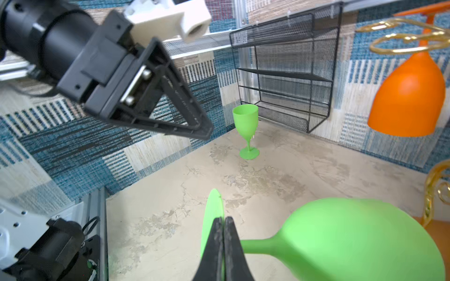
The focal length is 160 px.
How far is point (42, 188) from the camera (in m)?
0.498
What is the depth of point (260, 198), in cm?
42.5
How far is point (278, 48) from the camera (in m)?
0.622
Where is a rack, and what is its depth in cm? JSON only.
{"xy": [285, 49], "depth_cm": 60.4}
